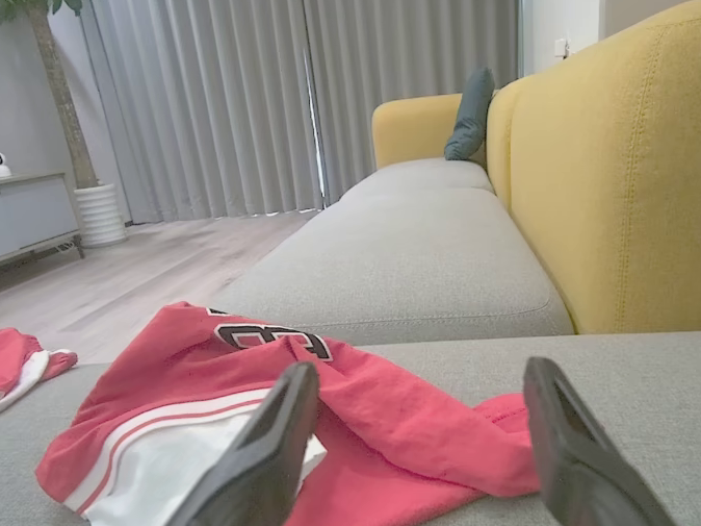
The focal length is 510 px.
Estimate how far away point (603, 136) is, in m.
0.589
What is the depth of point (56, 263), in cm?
293.1
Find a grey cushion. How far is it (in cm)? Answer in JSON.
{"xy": [406, 269], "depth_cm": 78.4}
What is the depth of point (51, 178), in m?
2.766
